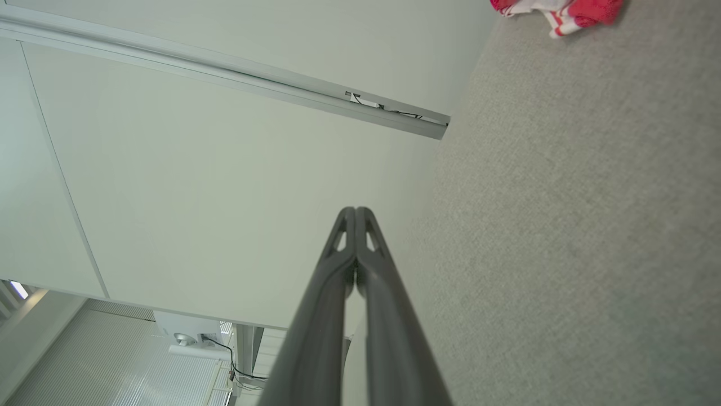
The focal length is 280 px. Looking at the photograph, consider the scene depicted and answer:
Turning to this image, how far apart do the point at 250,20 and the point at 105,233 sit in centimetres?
84.1

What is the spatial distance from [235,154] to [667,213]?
76.3 centimetres

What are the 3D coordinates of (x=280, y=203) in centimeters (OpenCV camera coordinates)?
(-22.9, 1.4, 80.8)

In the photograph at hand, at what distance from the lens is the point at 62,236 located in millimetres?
875

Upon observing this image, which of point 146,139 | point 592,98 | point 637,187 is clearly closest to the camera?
point 637,187

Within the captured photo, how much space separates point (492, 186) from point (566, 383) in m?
0.145

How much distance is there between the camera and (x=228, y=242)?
0.895 metres

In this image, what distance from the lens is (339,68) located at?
1.955ft

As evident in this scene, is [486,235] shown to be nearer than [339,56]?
Yes

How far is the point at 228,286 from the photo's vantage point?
1028 millimetres

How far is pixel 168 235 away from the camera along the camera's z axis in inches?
34.60

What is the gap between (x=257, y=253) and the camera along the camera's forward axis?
0.928 meters

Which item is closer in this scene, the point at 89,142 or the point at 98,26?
the point at 98,26

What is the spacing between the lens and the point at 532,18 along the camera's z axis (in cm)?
23.5

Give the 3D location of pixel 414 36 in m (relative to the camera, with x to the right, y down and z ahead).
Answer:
(0.114, -0.331, 0.561)

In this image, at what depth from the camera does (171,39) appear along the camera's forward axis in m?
0.562

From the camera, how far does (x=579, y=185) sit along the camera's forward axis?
157 millimetres

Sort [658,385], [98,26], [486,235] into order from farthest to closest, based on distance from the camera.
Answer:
[98,26], [486,235], [658,385]

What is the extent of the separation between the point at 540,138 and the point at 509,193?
0.145ft

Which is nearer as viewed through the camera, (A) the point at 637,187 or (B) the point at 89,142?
(A) the point at 637,187

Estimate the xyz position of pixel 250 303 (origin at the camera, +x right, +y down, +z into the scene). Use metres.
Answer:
(-0.434, 0.417, 1.094)

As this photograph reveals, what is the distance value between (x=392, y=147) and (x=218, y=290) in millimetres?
854

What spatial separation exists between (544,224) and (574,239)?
2.3 cm
